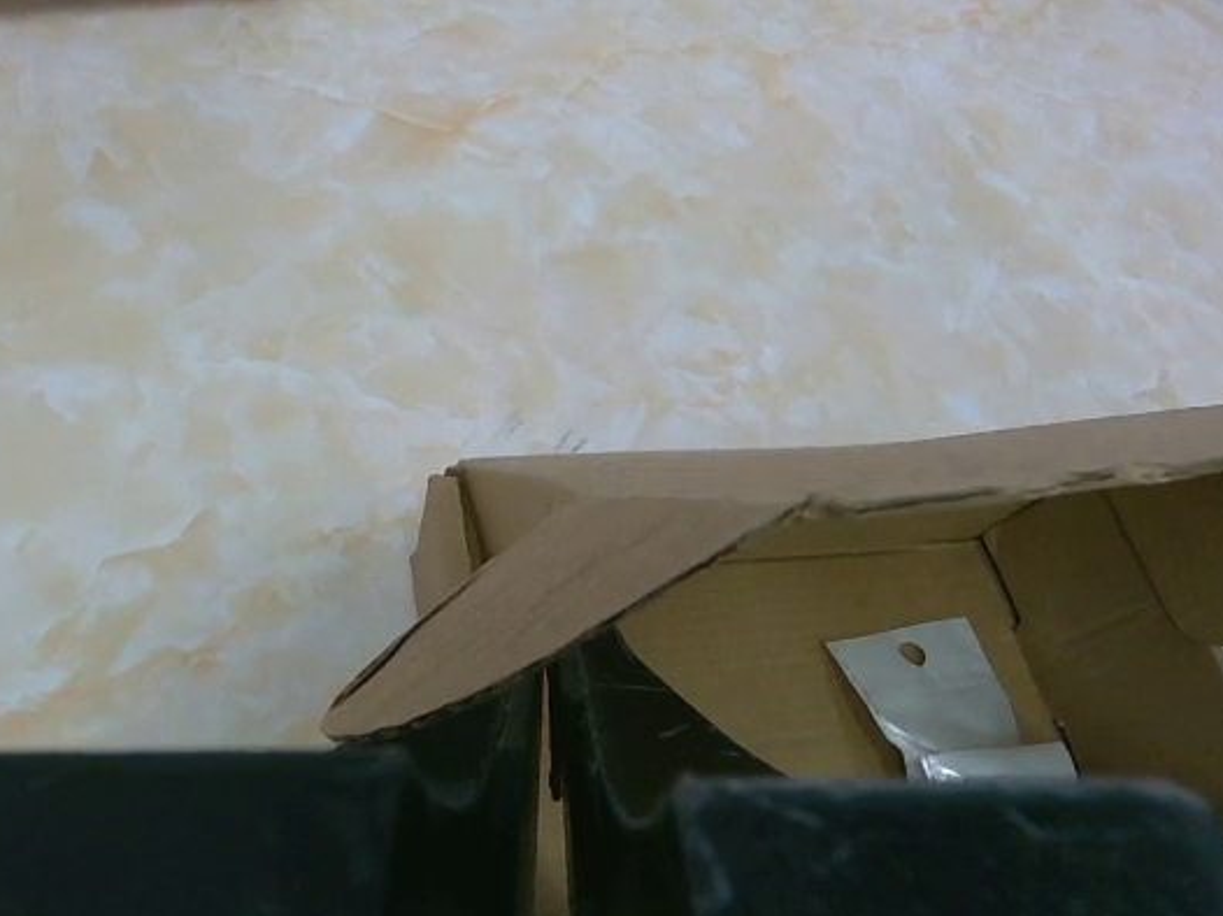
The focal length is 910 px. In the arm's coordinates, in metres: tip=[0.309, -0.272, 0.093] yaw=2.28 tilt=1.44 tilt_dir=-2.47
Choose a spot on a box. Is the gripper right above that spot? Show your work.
Box: at (1103, 549)
Spot straight below the gripper: (464, 739)
Offset right in the image: about 0.159 m
Offset up in the image: about 0.050 m
Image right, in the arm's axes = (cos(yaw), sin(yaw)) = (cos(2.28), sin(2.28)) = (-0.651, 0.759)
Image up, in the arm's axes = (-sin(yaw), cos(yaw)) = (-0.759, -0.651)
Move = offset right * image right + offset up * image up = 0.159 * (-0.651, 0.759) + 0.050 * (-0.759, -0.651) = (-0.141, 0.088) m
Target = tip + move = (0.309, -0.272) + (-0.141, 0.088) = (0.168, -0.184) m
Length of the move = sqrt((-0.141)^2 + 0.088^2) = 0.166 m
Lined up (within 0.02 m)? 0.166 >= 0.02, so no
